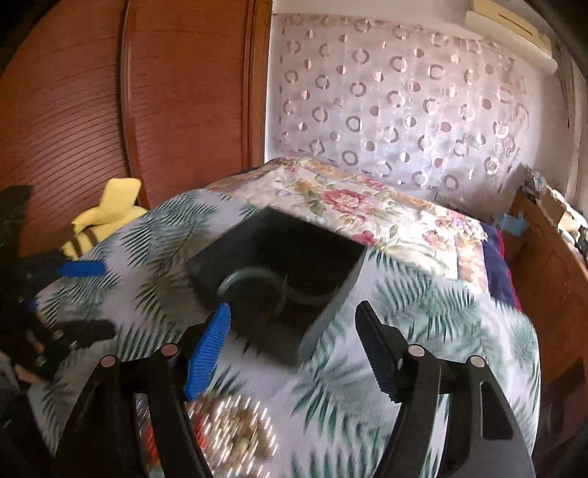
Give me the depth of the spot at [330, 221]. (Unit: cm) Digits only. 87
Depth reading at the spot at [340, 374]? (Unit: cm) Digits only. 17
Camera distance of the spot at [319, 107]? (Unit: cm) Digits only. 175
